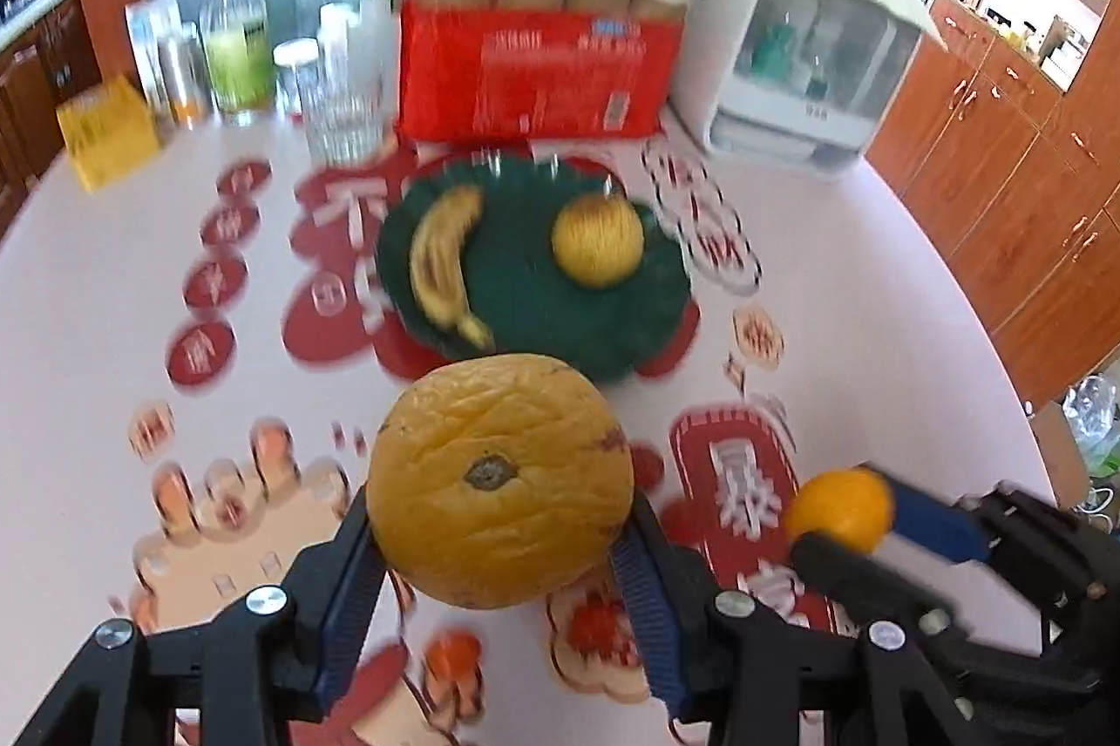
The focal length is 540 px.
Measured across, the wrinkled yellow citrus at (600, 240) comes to 2.6 inches.
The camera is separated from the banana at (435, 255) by 13.9 inches.
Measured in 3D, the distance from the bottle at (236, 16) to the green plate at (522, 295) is 16.0 inches.
